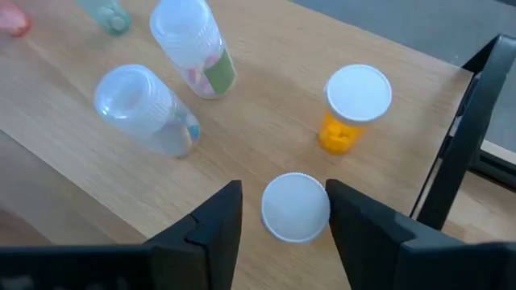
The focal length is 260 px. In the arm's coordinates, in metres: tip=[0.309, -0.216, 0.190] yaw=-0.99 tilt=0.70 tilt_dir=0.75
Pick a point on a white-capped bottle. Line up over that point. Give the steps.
White-capped bottle: pixel (296, 206)
Where the gripper would land: (288, 189)
Offset right in the picture ≈ 0.003 m
Offset up in the picture ≈ -0.008 m
Picture right, in the arm's axes = (cos(yaw), sin(yaw)) = (cos(-0.99), sin(-0.99)) = (0.549, -0.836)
Picture up, in the arm's axes = (-sin(yaw), cos(yaw)) = (0.836, 0.549)
Move = offset right * picture right + offset up * picture up = 0.003 * (0.549, -0.836) + (-0.008) * (0.836, 0.549) = (-0.005, -0.007) m
Goal = tip + move = (0.309, -0.216) + (-0.005, -0.007) = (0.304, -0.223) m
Length of the move = sqrt((-0.005)^2 + (-0.007)^2) = 0.009 m
Already lined up (within 0.02 m)? 0.009 < 0.02, so yes
